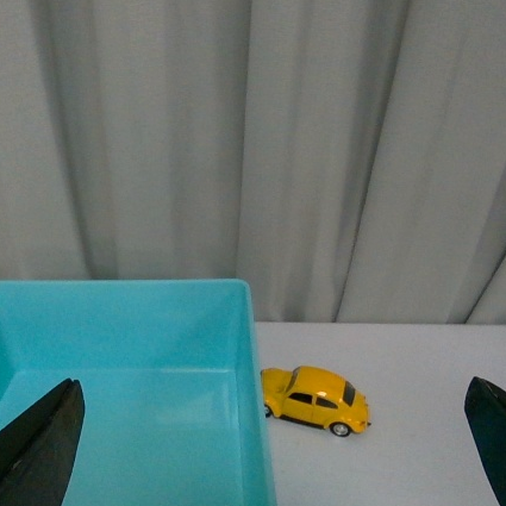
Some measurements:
Considering only the image's vertical axis, to reach the toy, which way does the turquoise plastic bin at (170, 483) need to move?
Answer:
up
Where is the turquoise plastic bin at (170, 483) relative to the toy in the image, left or right?
Answer:
left
